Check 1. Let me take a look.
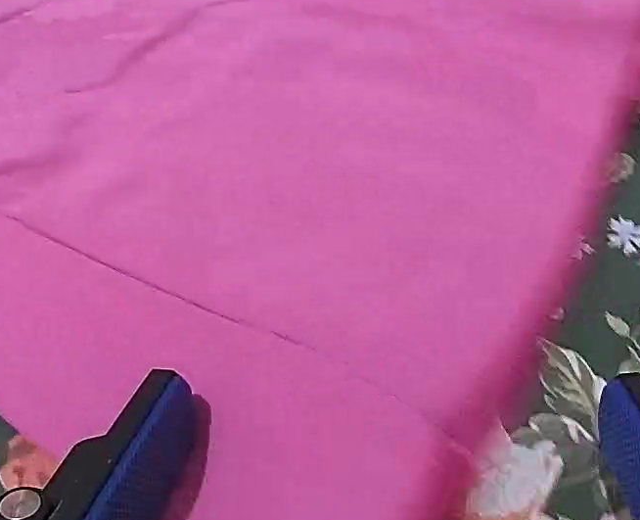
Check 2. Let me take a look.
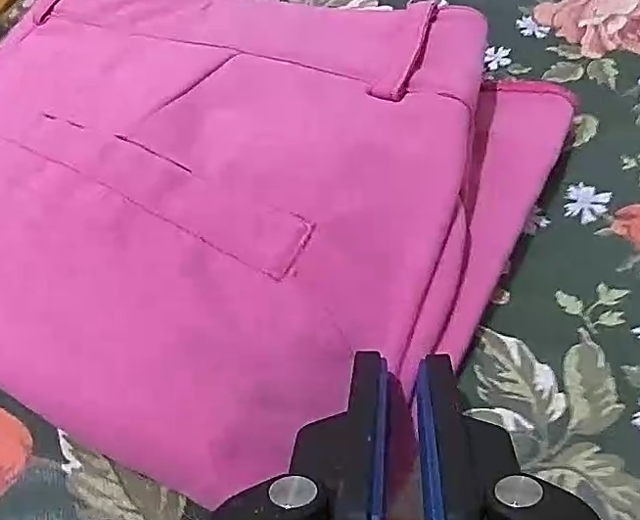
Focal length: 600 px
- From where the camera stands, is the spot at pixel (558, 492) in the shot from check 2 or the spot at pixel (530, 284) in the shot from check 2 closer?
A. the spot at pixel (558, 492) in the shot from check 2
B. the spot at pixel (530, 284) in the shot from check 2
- A
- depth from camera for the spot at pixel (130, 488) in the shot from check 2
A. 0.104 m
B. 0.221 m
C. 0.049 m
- A
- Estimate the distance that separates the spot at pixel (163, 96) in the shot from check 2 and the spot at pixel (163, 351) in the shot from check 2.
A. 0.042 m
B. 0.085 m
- B
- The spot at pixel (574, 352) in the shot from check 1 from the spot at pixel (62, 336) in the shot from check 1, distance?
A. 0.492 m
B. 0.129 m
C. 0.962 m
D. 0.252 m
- B
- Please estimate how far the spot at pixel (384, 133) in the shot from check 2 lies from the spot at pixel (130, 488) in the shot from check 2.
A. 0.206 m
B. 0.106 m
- B
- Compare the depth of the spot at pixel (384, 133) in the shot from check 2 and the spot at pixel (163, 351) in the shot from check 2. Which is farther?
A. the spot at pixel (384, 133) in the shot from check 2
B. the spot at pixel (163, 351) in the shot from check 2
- A
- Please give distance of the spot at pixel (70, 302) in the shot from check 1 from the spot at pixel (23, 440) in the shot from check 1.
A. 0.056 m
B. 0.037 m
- B
